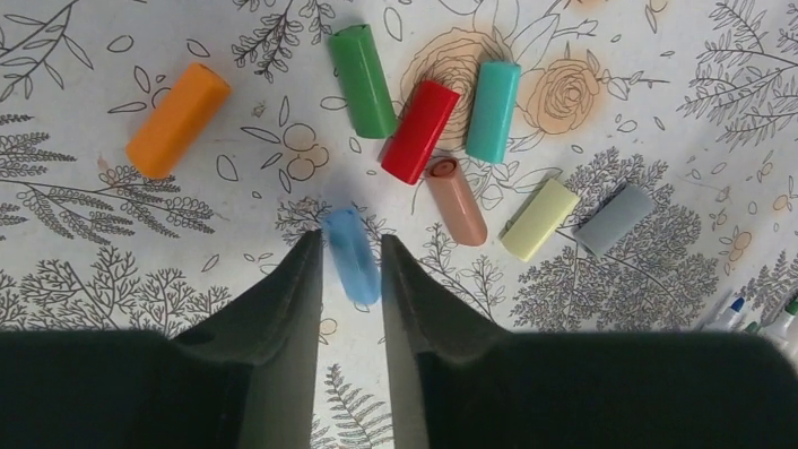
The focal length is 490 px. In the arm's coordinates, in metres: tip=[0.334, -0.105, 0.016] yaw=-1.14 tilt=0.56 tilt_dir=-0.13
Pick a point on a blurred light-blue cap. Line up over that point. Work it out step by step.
Blurred light-blue cap: at (350, 252)
Spot straight below the gripper: (354, 244)
Error right in the image ≈ -0.002 m
Error up in the image ≈ -0.001 m
Image right, in the arm's axes = (cos(yaw), sin(yaw)) = (cos(-1.14), sin(-1.14)) = (0.418, -0.909)
Image up, in the arm's axes = (-sin(yaw), cos(yaw)) = (0.909, 0.418)
Move = error right × image right + error up × image up = -0.002 × (0.418, -0.909) + (-0.001) × (0.909, 0.418) = (-0.002, 0.001) m
Goal = tip + move = (0.334, -0.105) + (-0.002, 0.001) = (0.332, -0.104) m
Distance to move = √((-0.002)² + 0.001²) = 0.002 m
Lined up to begin with (within 0.02 m)? 0.002 < 0.02, so yes
